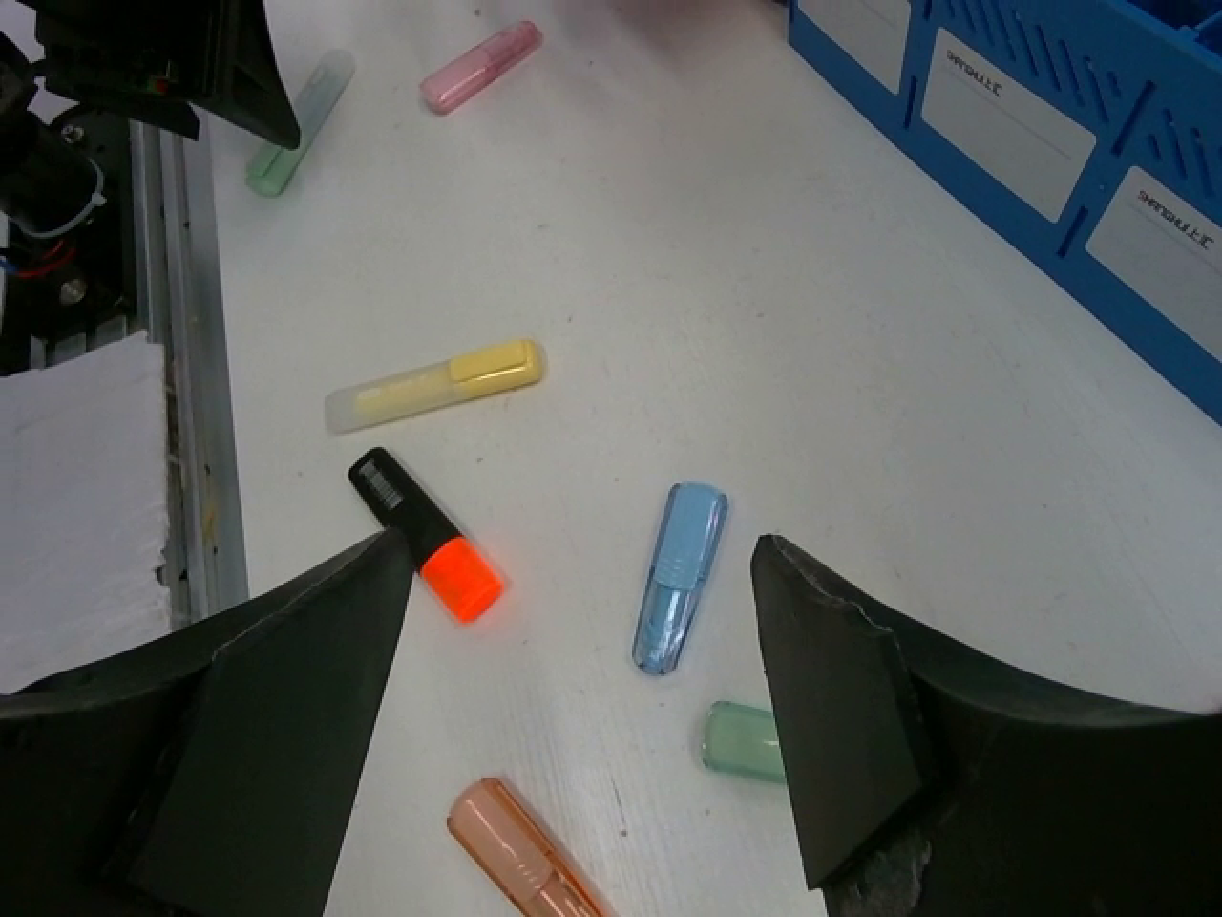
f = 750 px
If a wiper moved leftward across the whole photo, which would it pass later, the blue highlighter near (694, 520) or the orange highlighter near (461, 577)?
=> the orange highlighter
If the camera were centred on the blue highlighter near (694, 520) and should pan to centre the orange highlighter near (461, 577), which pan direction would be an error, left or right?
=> right
